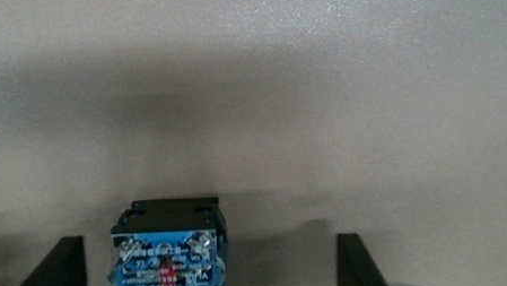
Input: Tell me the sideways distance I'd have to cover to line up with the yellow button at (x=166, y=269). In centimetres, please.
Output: Left: 1.3 cm.
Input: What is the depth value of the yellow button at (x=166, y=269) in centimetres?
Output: About 13.8 cm.
